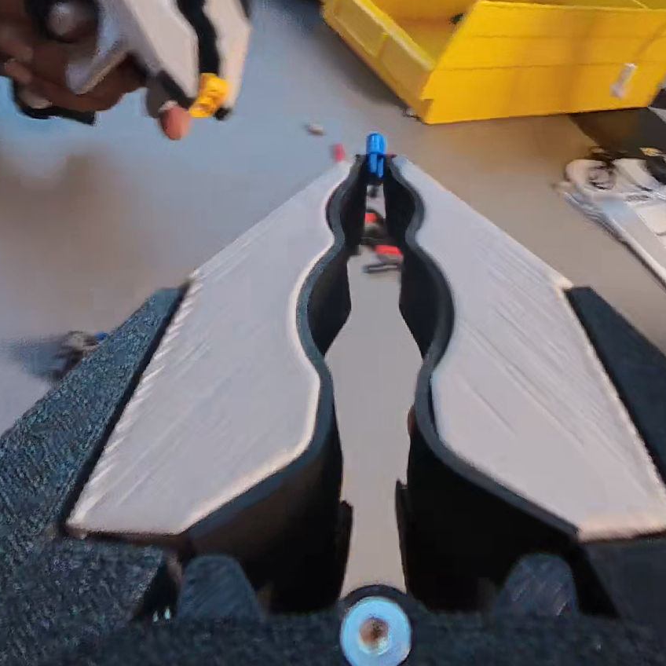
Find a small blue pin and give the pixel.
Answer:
[375,151]

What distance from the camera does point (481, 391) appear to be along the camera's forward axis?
8.0 cm

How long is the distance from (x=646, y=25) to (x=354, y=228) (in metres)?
0.476

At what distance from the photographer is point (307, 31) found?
523mm

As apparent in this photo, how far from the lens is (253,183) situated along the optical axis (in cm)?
36.7

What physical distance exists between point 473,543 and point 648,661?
2.4 cm

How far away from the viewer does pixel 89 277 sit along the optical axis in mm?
298

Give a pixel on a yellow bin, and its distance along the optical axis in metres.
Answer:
(494, 11), 0.381 metres

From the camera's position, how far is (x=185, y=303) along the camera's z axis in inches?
3.74

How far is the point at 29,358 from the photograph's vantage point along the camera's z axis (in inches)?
10.47

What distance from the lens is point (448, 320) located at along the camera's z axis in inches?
3.53

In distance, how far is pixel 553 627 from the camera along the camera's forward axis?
56 millimetres

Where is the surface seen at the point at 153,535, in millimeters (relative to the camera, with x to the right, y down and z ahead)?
(-17, 19, 69)

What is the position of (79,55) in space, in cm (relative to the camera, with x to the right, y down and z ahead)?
(-10.0, -11.2, 24.4)

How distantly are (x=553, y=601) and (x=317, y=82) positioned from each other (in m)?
0.462
